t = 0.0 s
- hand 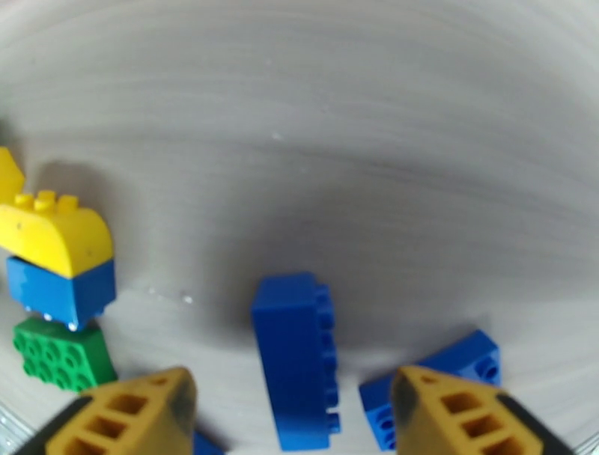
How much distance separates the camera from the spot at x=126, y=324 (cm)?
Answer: About 12.2 centimetres.
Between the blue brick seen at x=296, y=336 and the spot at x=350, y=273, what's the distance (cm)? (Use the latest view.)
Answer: About 3.9 centimetres.
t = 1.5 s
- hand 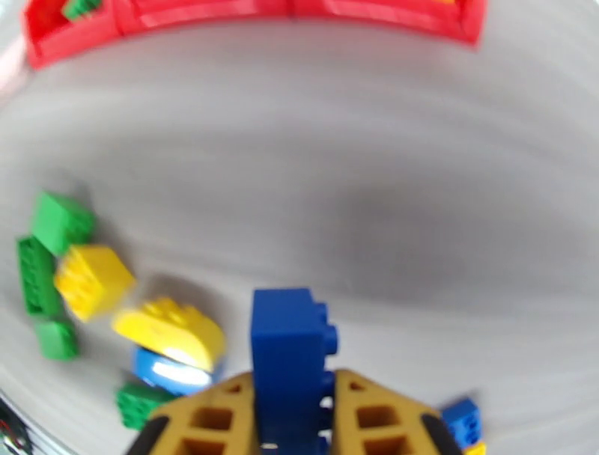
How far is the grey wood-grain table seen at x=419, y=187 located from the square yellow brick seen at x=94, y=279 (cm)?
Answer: About 19.5 centimetres.
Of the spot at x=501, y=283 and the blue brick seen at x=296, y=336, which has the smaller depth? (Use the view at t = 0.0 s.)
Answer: The blue brick seen at x=296, y=336.
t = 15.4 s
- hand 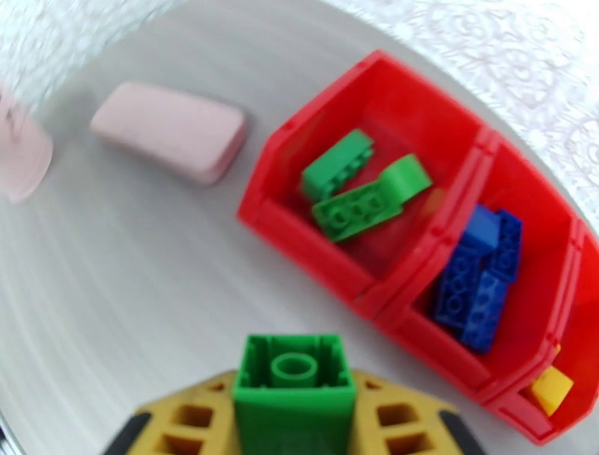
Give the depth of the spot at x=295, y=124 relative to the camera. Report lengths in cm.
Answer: About 19.5 centimetres.
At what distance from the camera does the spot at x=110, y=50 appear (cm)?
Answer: About 33.5 centimetres.
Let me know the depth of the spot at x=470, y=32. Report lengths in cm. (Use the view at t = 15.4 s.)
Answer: About 28.5 centimetres.
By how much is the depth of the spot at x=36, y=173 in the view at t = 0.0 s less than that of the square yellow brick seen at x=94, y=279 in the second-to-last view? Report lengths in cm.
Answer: 3.6 centimetres.
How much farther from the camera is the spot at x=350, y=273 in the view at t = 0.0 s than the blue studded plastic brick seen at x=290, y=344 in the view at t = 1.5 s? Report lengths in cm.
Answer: 4.3 centimetres.
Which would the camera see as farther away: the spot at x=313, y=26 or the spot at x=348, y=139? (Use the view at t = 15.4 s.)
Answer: The spot at x=313, y=26.
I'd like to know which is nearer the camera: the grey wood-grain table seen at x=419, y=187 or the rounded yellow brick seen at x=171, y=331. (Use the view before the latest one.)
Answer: The rounded yellow brick.
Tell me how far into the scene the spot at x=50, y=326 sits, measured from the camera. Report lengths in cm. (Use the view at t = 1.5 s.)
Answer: About 17.2 centimetres.
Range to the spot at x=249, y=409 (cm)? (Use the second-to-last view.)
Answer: About 6.7 centimetres.
